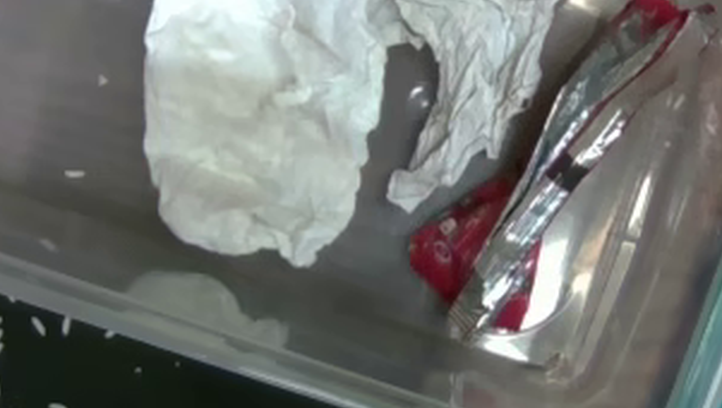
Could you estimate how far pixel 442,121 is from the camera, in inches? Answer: 10.8 in
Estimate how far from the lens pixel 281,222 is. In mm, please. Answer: 277 mm
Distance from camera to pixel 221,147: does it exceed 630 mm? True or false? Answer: False
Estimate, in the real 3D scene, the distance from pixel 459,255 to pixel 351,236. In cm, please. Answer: 4.0 cm
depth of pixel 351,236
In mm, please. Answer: 287 mm
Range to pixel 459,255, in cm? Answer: 27.4 cm
